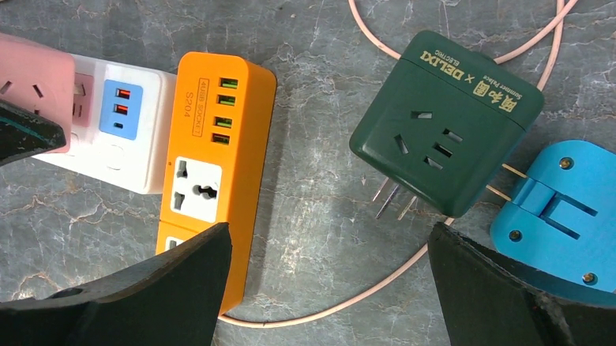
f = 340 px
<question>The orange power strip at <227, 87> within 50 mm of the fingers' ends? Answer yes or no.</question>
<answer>No</answer>
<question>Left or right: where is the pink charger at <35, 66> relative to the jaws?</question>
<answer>left</answer>
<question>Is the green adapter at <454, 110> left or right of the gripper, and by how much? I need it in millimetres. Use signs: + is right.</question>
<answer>47</answer>
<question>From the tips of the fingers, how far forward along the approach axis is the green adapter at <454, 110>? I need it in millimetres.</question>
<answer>23</answer>
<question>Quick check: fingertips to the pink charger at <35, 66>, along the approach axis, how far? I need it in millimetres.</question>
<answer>85</answer>
